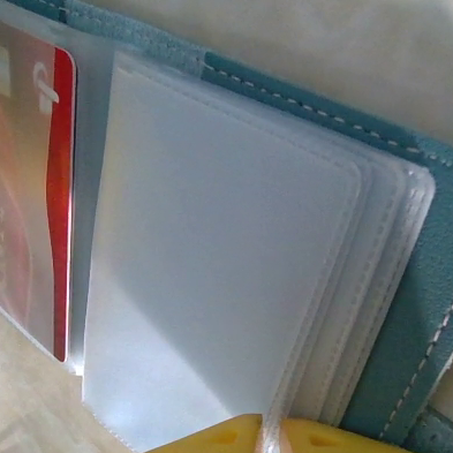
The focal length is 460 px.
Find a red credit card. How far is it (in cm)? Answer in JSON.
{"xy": [10, 78], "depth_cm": 10.4}
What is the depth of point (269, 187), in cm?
7.4
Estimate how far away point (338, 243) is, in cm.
7.0
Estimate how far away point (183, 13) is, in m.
0.086
